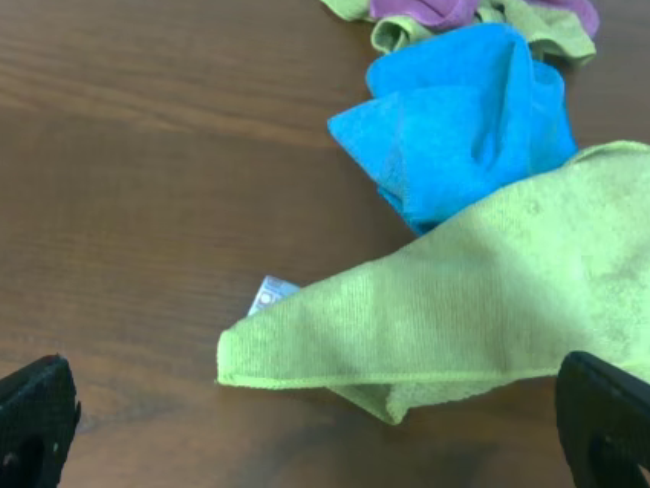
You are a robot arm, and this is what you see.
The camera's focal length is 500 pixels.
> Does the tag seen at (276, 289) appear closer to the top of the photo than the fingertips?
Yes.
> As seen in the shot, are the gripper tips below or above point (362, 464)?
Above.
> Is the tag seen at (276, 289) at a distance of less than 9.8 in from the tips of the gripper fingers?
Yes.
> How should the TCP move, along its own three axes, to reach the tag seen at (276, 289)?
0.019 m left, then 0.085 m down, then 0.163 m forward.
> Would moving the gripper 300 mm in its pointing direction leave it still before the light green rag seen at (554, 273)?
No.
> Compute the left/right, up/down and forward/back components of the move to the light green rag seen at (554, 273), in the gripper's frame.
0.124 m right, then 0.061 m down, then 0.143 m forward.
